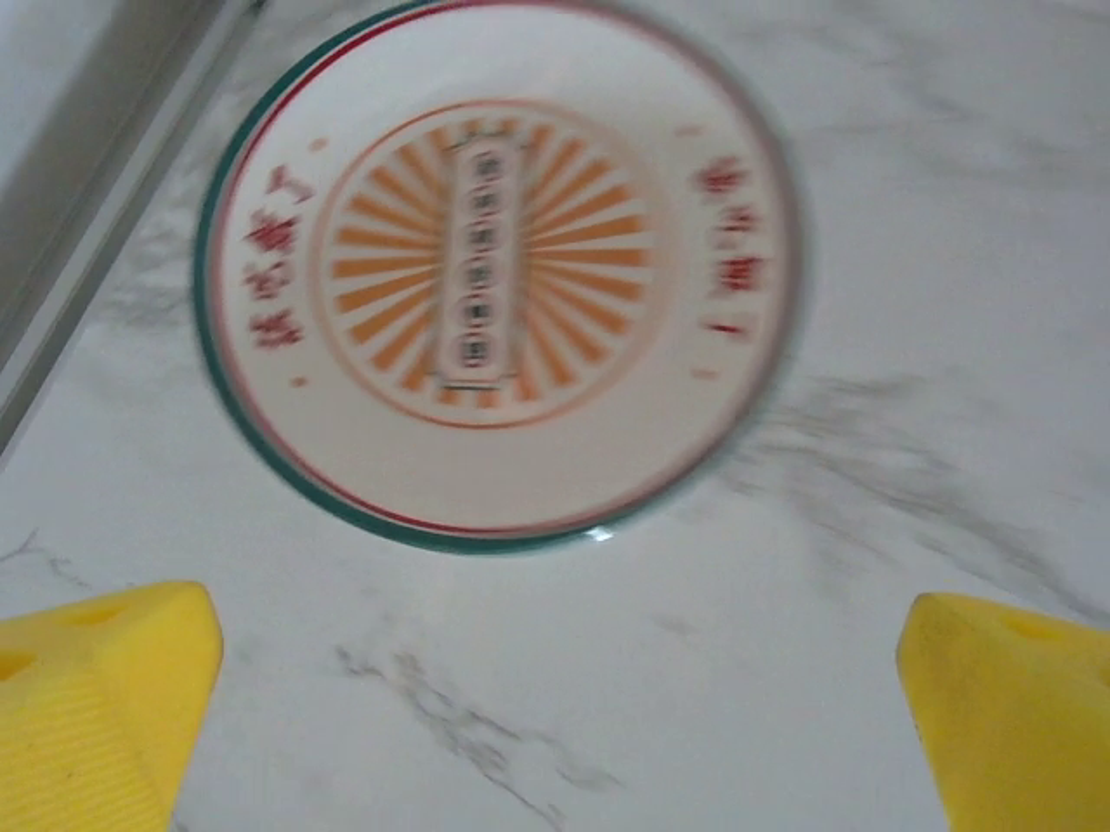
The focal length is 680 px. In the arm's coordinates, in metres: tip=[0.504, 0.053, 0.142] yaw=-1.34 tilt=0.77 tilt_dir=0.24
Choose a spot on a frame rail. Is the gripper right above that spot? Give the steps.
Frame rail: at (104, 174)
Going straight down, the gripper lands at: (566, 605)
Error right in the picture ≈ -0.196 m
Error up in the picture ≈ 0.172 m
Picture right, in the arm's axes = (cos(yaw), sin(yaw)) = (cos(-1.34), sin(-1.34)) = (0.229, -0.973)
Picture up, in the arm's axes = (-sin(yaw), cos(yaw)) = (0.973, 0.229)
Move = error right · picture right + error up · picture up = -0.196 · (0.229, -0.973) + 0.172 · (0.973, 0.229) = (0.122, 0.230) m
Target = tip + move = (0.504, 0.053) + (0.122, 0.230) = (0.626, 0.283) m
Length of the move = √(0.122² + 0.230²) = 0.260 m
Lined up (within 0.02 m)? 0.260 ≥ 0.02, so no
